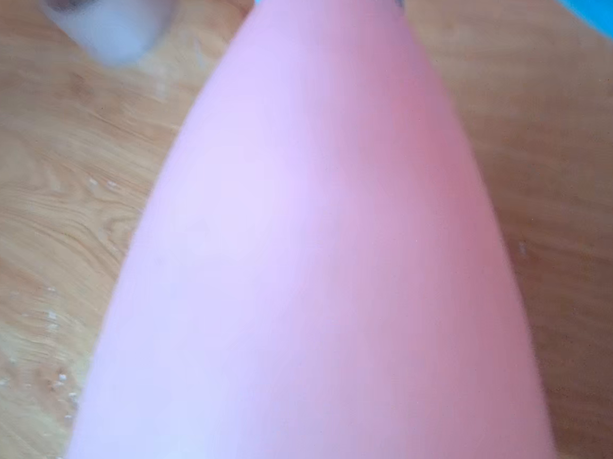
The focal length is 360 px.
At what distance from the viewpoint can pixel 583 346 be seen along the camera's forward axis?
15.4cm

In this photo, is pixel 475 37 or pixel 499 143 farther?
pixel 475 37

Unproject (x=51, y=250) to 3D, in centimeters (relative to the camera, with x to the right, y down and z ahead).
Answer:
(-19.0, 1.6, 25.8)

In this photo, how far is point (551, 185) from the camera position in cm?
17.9

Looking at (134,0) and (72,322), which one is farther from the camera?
(134,0)

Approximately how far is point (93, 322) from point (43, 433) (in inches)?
2.74

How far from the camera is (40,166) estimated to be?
29.0 centimetres

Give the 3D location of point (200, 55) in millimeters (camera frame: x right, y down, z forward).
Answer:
(-81, -122, 276)

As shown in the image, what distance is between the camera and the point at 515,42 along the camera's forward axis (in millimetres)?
208

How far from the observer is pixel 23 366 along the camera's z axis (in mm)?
233

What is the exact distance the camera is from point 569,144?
18.3 cm

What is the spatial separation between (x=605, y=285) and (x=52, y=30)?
1.517 ft

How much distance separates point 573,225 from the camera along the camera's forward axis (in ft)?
0.560

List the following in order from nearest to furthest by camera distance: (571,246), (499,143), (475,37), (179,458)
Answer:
(179,458) → (571,246) → (499,143) → (475,37)

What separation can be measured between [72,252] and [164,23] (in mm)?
182

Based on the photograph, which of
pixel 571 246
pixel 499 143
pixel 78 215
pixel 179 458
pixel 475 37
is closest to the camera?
pixel 179 458

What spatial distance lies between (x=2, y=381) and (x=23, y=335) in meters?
0.031

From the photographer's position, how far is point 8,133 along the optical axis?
0.317 m

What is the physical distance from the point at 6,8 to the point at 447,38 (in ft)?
1.469

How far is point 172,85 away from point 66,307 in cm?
16.9

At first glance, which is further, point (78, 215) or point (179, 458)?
point (78, 215)

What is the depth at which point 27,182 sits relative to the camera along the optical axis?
28.9cm

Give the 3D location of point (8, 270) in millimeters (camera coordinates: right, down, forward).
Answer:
(-229, 30, 265)
